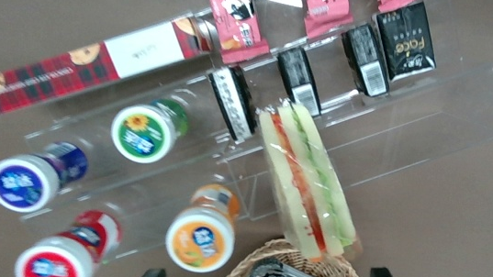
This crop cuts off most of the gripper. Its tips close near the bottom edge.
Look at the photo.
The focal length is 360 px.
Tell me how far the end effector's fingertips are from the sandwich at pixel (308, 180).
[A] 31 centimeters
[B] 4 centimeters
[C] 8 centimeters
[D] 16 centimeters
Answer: [D]
